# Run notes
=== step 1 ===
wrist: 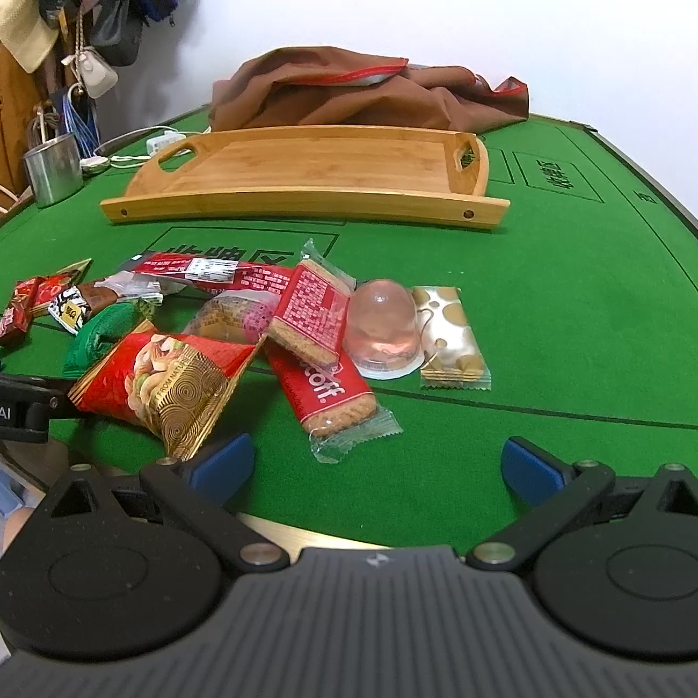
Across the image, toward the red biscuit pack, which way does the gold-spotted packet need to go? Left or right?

left

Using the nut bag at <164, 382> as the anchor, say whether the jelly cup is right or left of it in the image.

right

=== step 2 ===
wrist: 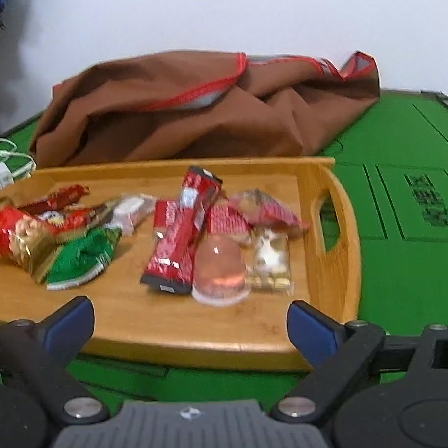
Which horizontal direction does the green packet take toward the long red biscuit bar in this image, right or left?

right

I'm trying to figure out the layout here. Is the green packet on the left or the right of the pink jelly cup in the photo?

left

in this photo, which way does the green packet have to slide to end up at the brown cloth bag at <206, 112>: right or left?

right

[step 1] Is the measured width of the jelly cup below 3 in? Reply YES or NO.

YES

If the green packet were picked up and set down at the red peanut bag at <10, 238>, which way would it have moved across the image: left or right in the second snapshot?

left

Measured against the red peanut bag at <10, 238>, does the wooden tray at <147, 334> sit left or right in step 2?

right

